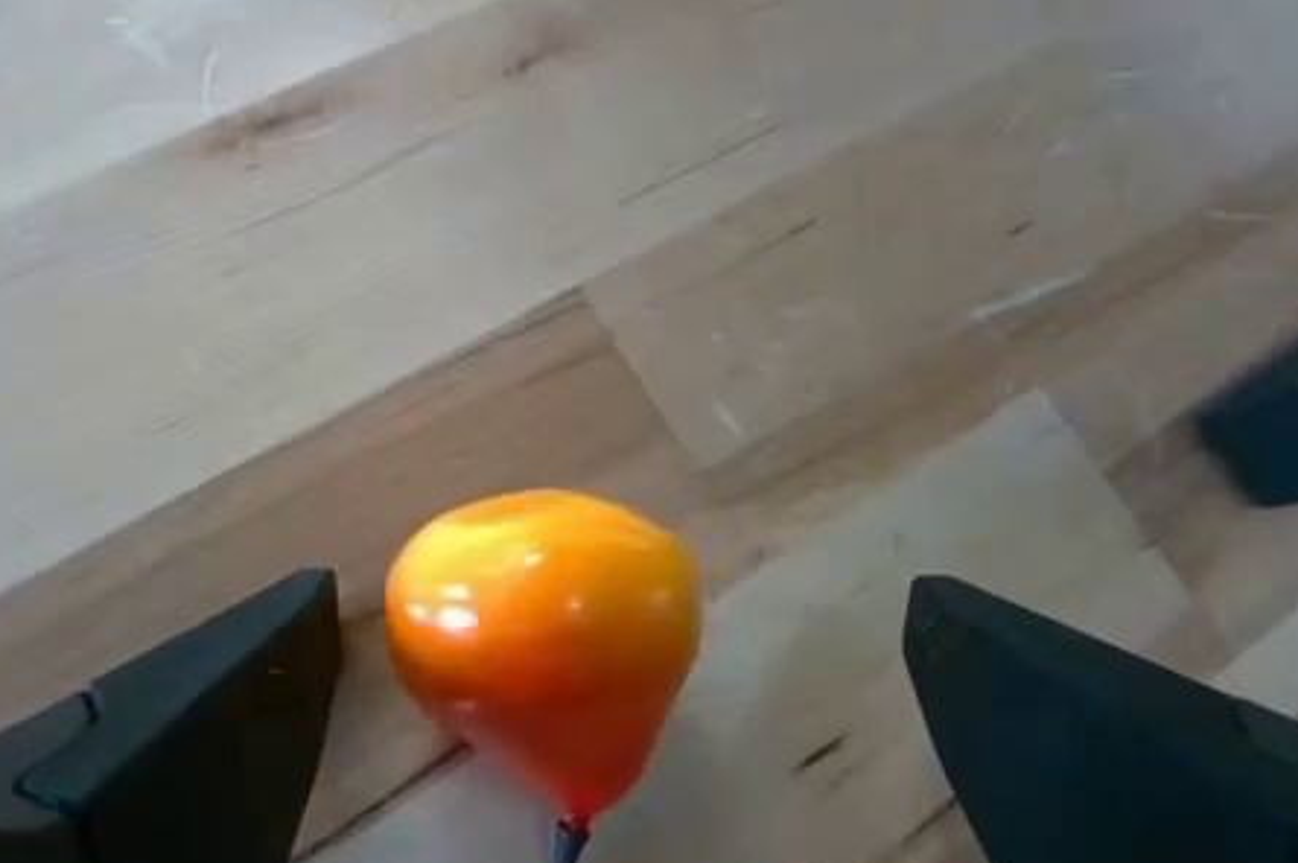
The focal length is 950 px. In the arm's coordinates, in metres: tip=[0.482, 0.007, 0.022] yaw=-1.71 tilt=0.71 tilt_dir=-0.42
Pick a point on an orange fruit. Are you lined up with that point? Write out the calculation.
Orange fruit: pixel (546, 637)
Going straight down, the gripper lands at: (618, 624)
Offset right in the picture ≈ -0.013 m
Offset up in the picture ≈ -0.005 m
Picture right, in the arm's axes = (cos(yaw), sin(yaw)) = (cos(-1.71), sin(-1.71)) = (-0.139, -0.990)
Picture up, in the arm's axes = (-sin(yaw), cos(yaw)) = (0.990, -0.139)
Move = offset right × picture right + offset up × picture up = -0.013 × (-0.139, -0.990) + (-0.005) × (0.990, -0.139) = (-0.003, 0.014) m
Goal = tip + move = (0.482, 0.007) + (-0.003, 0.014) = (0.479, 0.021) m
Distance to move = √((-0.003)² + 0.014²) = 0.014 m
Lined up (within 0.02 m)? 0.014 < 0.02, so yes
